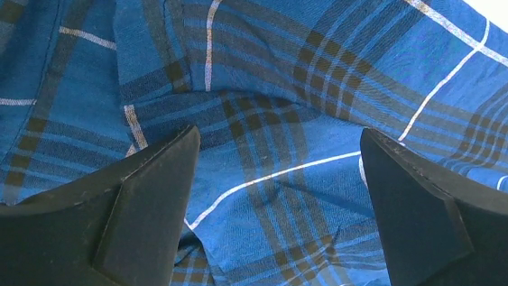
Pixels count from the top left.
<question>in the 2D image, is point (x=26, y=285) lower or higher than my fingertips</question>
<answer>lower</answer>
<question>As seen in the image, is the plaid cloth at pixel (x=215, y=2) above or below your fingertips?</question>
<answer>above</answer>
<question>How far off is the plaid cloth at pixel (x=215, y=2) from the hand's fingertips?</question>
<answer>6.0 cm</answer>
